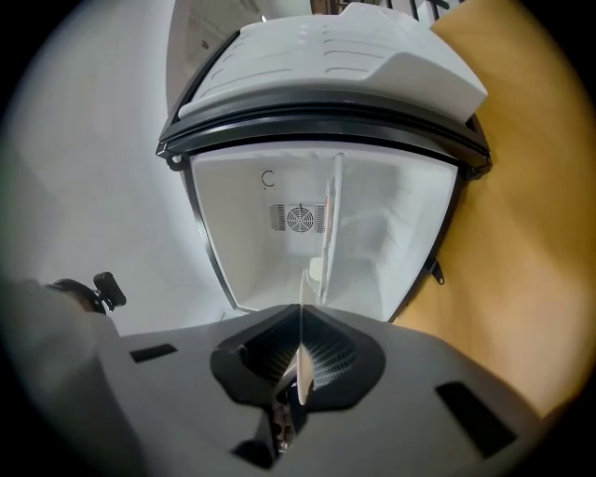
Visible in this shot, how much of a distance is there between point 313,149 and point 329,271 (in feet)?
0.78

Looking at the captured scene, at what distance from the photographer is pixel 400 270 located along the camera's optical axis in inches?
11.13

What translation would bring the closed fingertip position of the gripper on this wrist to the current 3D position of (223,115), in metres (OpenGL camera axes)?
(-0.073, 0.178, 0.000)

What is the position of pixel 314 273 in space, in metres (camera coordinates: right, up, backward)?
(0.033, -0.098, -0.368)

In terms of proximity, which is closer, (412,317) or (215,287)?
(412,317)

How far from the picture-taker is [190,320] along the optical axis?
63.67 inches

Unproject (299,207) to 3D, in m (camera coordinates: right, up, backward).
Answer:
(-0.007, 0.086, -0.405)

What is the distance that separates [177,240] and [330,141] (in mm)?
2055

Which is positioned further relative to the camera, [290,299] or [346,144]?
[290,299]

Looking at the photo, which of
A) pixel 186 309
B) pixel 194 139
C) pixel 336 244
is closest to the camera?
pixel 194 139

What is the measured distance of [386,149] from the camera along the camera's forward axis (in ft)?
0.46

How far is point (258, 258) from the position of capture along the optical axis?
44.3 cm

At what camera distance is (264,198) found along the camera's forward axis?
1.341 ft

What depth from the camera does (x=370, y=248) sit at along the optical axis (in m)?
0.44

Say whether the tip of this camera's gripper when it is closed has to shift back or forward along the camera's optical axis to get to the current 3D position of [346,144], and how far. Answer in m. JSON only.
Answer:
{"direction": "forward", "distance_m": 0.038}

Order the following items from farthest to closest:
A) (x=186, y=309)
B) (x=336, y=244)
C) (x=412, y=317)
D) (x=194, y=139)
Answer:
(x=186, y=309) → (x=336, y=244) → (x=412, y=317) → (x=194, y=139)

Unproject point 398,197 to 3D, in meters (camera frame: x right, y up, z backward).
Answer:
(0.239, 0.099, -0.305)

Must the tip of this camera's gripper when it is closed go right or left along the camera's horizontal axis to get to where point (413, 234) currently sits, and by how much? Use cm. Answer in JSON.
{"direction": "right", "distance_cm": 23.7}

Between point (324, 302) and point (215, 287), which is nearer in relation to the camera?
point (324, 302)

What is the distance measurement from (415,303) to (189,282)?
9.596ft

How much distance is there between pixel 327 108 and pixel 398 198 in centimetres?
29.9

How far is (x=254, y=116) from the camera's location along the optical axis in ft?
0.36

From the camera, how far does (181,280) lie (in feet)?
6.68

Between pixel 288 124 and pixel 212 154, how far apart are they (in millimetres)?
128

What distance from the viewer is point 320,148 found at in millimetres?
152

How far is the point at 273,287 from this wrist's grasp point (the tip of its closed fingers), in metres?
0.34

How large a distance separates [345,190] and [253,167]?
0.26m
